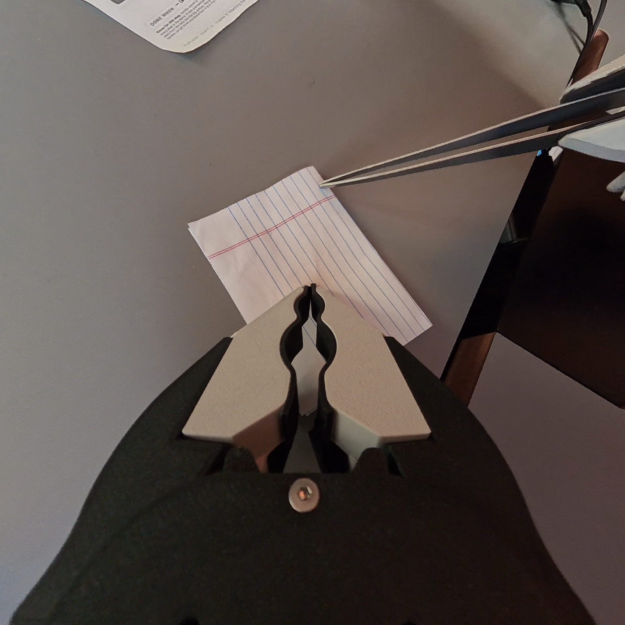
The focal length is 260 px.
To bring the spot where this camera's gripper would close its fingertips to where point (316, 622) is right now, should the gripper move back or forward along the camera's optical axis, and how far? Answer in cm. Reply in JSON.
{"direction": "back", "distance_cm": 11.6}

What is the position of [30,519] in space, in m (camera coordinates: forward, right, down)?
(0.112, -0.120, 0.088)

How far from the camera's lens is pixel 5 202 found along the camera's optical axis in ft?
0.479

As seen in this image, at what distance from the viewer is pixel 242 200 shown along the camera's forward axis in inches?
6.55

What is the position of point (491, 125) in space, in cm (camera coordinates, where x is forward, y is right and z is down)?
(21.4, 14.6, -15.3)

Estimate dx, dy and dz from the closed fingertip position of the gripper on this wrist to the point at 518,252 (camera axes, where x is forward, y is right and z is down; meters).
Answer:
(0.033, 0.147, -0.028)

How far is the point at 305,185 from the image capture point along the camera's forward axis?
17.6 centimetres

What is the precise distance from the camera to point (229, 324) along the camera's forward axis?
0.475 ft

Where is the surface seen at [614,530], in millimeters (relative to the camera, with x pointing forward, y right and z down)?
(142, 163, 118)

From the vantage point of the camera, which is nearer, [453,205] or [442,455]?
[442,455]

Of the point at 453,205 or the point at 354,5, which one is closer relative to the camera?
the point at 453,205

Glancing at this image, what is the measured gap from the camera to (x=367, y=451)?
6.0 centimetres

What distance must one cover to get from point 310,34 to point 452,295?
0.786ft

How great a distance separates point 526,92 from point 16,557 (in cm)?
44.5

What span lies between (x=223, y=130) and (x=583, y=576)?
0.329 metres

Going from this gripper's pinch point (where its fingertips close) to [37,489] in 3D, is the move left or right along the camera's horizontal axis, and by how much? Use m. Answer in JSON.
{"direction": "left", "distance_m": 0.119}

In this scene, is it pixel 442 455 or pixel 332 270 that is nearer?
pixel 442 455

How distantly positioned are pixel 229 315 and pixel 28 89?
0.197 m

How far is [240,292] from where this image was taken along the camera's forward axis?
0.493ft

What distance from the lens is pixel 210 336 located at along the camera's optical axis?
0.465ft

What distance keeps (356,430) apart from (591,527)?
0.179m

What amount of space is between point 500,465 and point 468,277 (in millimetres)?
142

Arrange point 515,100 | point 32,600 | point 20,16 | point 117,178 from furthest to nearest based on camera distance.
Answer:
1. point 515,100
2. point 20,16
3. point 117,178
4. point 32,600

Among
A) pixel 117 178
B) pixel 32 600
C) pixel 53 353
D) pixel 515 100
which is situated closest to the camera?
pixel 32 600

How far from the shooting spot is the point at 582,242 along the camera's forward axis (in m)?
0.193

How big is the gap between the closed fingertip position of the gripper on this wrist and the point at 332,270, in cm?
2.0

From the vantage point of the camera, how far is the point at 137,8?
7.74 inches
